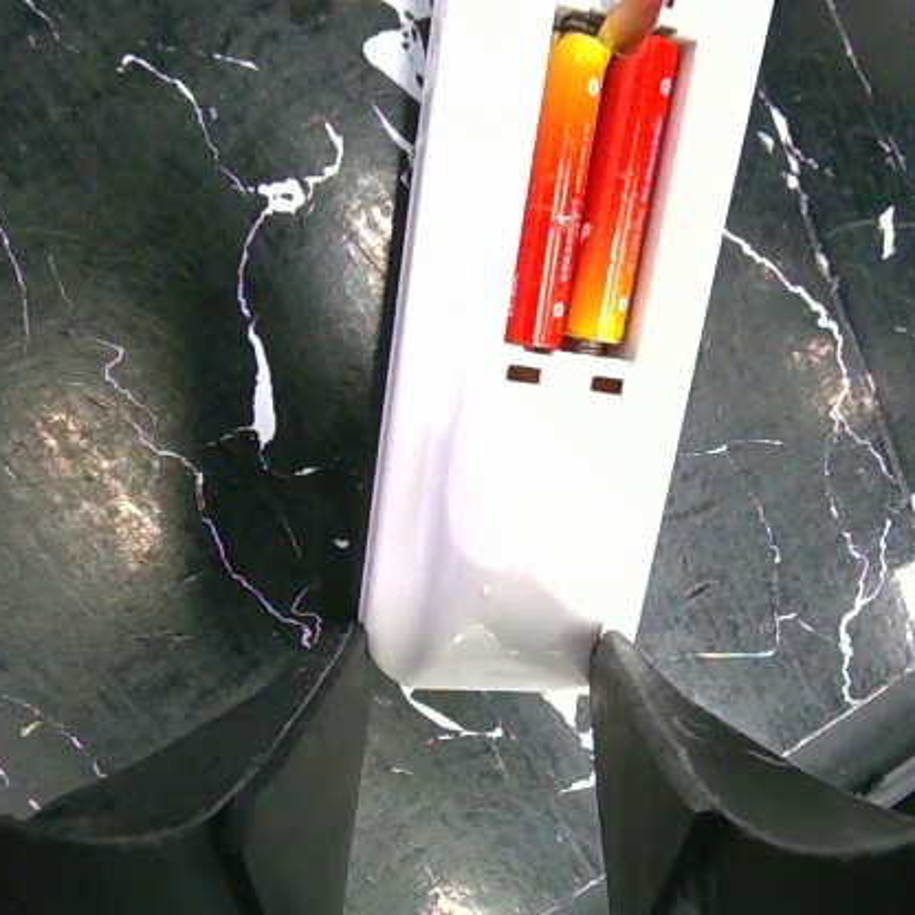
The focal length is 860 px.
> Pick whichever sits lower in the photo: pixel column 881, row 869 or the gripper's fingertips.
pixel column 881, row 869
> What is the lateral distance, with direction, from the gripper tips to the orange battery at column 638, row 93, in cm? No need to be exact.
right: 2
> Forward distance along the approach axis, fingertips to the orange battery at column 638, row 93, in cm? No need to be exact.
5
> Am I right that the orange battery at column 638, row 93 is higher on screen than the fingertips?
yes
